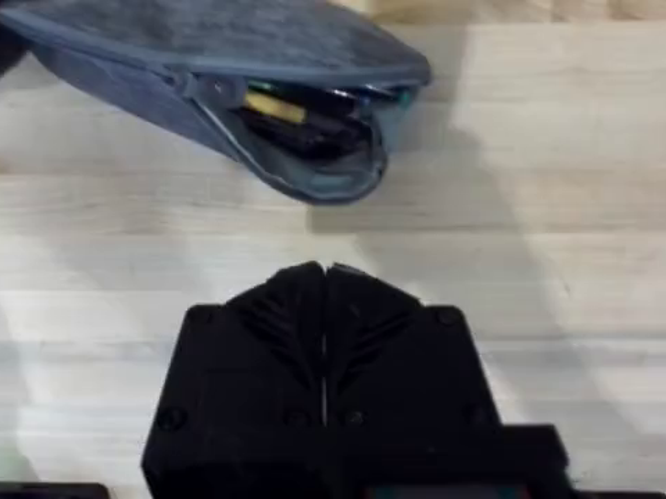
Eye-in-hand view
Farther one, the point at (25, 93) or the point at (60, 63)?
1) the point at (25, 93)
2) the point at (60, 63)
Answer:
1
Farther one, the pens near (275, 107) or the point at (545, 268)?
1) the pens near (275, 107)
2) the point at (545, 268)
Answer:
2
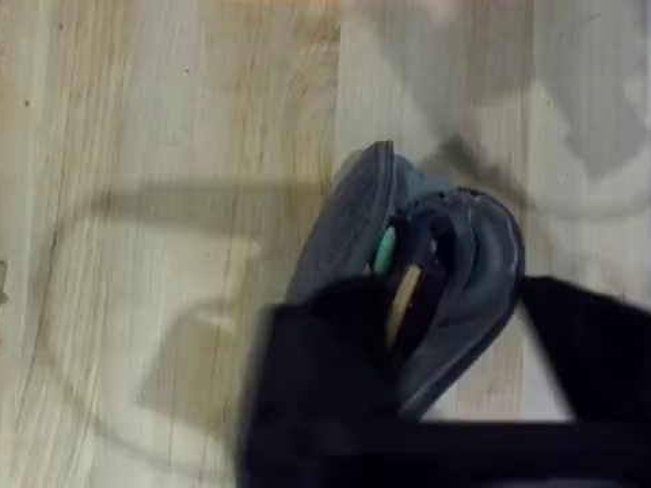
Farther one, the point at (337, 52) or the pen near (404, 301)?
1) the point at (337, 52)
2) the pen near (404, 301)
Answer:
1
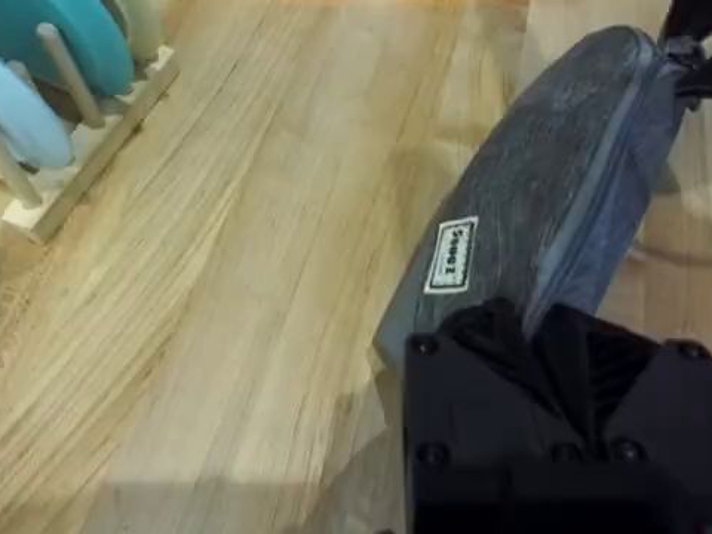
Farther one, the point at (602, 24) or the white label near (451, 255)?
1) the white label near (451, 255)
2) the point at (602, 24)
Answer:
2
